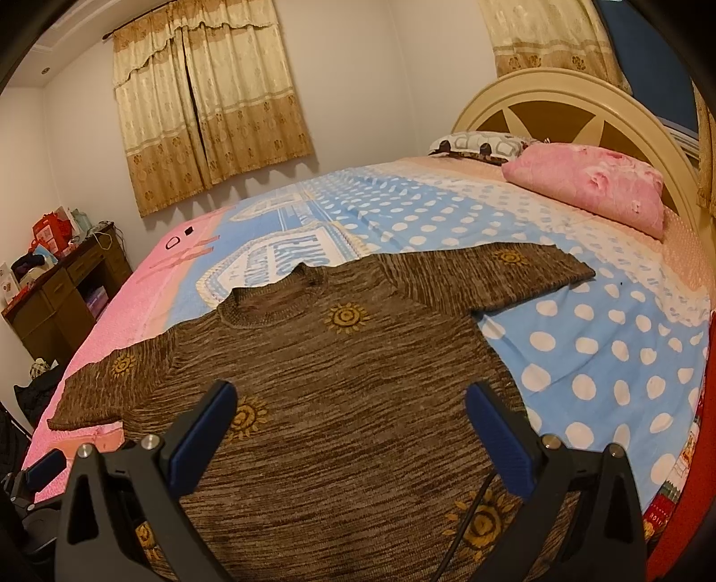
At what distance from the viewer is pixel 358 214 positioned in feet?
2.065

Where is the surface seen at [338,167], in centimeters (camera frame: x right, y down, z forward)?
(-8.8, -113.7, 205.9)

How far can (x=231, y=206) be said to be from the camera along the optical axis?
119.2cm

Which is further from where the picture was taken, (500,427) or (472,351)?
(472,351)

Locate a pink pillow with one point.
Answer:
(591, 188)

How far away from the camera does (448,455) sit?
0.550 feet

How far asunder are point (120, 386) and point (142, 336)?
0.397 feet

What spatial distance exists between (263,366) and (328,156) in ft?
6.978

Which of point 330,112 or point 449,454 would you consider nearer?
point 449,454

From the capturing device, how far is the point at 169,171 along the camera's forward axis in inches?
61.74

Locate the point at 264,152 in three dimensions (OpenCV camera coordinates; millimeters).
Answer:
(-649, -1163, 1777)

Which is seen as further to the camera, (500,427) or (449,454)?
(449,454)

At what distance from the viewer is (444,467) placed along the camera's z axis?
161mm

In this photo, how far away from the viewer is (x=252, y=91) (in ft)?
4.831

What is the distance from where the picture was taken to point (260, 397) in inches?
9.60

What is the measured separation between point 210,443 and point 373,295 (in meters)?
0.280

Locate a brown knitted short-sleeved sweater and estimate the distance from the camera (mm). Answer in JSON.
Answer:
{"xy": [340, 394], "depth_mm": 233}

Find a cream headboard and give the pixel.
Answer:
[560, 99]

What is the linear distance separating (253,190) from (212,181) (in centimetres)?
35.0

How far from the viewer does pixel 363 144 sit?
78.35 inches
